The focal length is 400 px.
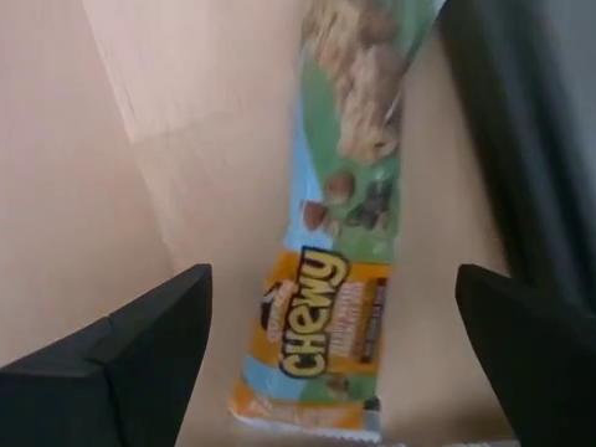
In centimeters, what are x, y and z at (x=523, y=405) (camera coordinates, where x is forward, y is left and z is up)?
(8.0, -4.5, -3.6)

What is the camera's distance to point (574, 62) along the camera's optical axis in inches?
4.68

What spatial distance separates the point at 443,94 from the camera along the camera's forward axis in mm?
128

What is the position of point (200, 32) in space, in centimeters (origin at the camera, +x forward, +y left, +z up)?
(11.5, 2.9, 5.6)

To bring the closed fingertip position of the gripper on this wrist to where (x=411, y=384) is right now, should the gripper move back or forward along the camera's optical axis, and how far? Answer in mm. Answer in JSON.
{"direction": "forward", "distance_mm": 20}

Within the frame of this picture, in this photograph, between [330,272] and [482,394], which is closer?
[330,272]

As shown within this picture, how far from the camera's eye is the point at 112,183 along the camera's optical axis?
0.11m

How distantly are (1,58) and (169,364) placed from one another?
9.6 centimetres

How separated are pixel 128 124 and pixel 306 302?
71mm

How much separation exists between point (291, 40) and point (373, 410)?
0.11 m

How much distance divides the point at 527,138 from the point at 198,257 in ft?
0.34

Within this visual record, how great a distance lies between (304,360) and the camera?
0.341ft

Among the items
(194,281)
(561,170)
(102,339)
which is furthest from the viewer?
(561,170)

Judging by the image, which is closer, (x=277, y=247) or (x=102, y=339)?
(x=102, y=339)

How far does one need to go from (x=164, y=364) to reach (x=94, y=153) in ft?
0.22

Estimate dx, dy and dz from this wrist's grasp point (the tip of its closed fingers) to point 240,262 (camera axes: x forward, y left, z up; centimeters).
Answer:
(1.0, 2.6, 0.6)

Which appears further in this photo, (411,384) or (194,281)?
(411,384)

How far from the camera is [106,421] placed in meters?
0.06

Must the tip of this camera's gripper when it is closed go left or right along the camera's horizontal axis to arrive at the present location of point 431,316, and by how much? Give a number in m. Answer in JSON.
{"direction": "right", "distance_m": 0.034}

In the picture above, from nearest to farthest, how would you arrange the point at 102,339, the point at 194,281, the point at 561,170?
the point at 102,339
the point at 194,281
the point at 561,170

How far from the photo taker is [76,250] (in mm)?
112

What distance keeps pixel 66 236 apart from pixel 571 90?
6.03 inches

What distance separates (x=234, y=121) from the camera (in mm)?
118

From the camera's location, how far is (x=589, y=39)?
0.12 m

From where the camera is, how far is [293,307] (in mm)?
101

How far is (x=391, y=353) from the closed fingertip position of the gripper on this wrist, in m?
0.04

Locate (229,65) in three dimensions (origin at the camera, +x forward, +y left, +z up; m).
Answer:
(0.117, 0.020, 0.047)
